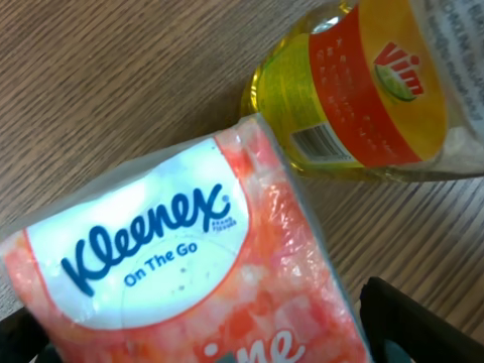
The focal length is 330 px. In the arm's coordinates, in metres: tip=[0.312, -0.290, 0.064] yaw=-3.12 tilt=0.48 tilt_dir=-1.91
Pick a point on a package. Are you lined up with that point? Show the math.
Package: at (167, 268)
Where the gripper would land: (222, 297)
Gap right in the image: about -0.017 m
Gap up in the image: about 0.018 m
Image right, in the arm's axes = (cos(yaw), sin(yaw)) = (cos(-3.12), sin(-3.12)) = (-1.000, -0.022)
Image up, in the arm's axes = (-sin(yaw), cos(yaw)) = (0.022, -1.000)
Move = gap right * image right + gap up * image up = -0.017 * (-1.000, -0.022) + 0.018 * (0.022, -1.000) = (0.017, -0.018) m
New position = tip + move = (0.312, -0.290) + (0.017, -0.018) = (0.329, -0.308) m
Length of the move = sqrt(0.017^2 + (-0.018)^2) = 0.025 m
Lined up (within 0.02 m)? 0.025 >= 0.02, so no
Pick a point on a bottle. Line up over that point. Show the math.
Bottle: at (396, 91)
Where the gripper would land: (222, 297)
Gap right in the image: about 0.033 m
Gap up in the image: about 0.054 m
Image right, in the arm's axes = (cos(yaw), sin(yaw)) = (cos(-3.12), sin(-3.12)) = (-1.000, -0.022)
Image up, in the arm's axes = (-sin(yaw), cos(yaw)) = (0.022, -1.000)
Move = gap right * image right + gap up * image up = 0.033 * (-1.000, -0.022) + 0.054 * (0.022, -1.000) = (-0.032, -0.055) m
New position = tip + move = (0.312, -0.290) + (-0.032, -0.055) = (0.280, -0.345) m
Length of the move = sqrt((-0.032)^2 + (-0.055)^2) = 0.064 m
Lined up to begin with (within 0.02 m)? 0.064 >= 0.02, so no
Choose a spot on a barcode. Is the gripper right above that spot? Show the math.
Barcode: at (318, 142)
Where the gripper would land: (222, 297)
Gap right in the image: about 0.036 m
Gap up in the image: about 0.047 m
Image right, in the arm's axes = (cos(yaw), sin(yaw)) = (cos(-3.12), sin(-3.12)) = (-1.000, -0.022)
Image up, in the arm's axes = (-sin(yaw), cos(yaw)) = (0.022, -1.000)
Move = gap right * image right + gap up * image up = 0.036 * (-1.000, -0.022) + 0.047 * (0.022, -1.000) = (-0.035, -0.048) m
New position = tip + move = (0.312, -0.290) + (-0.035, -0.048) = (0.277, -0.338) m
Length of the move = sqrt((-0.035)^2 + (-0.048)^2) = 0.059 m
Lined up (within 0.02 m)? 0.059 >= 0.02, so no
